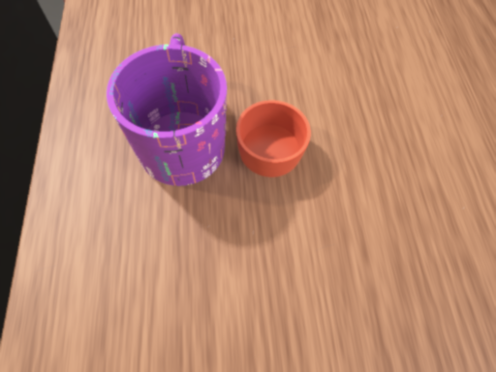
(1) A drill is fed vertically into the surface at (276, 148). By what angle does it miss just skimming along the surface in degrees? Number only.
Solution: 90
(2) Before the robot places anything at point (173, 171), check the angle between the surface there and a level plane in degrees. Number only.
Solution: 87
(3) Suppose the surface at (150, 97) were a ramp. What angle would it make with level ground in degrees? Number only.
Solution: 87
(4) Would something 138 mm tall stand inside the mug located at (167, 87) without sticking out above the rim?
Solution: No.
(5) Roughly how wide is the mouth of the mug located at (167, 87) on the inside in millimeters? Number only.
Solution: 83
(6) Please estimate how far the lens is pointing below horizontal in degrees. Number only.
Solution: 64
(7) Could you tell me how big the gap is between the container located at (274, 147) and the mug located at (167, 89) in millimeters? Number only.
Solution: 10
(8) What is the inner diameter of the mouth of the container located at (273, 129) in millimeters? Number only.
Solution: 62
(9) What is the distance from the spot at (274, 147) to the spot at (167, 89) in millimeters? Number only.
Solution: 117
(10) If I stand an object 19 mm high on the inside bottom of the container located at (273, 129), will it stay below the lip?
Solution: Yes.
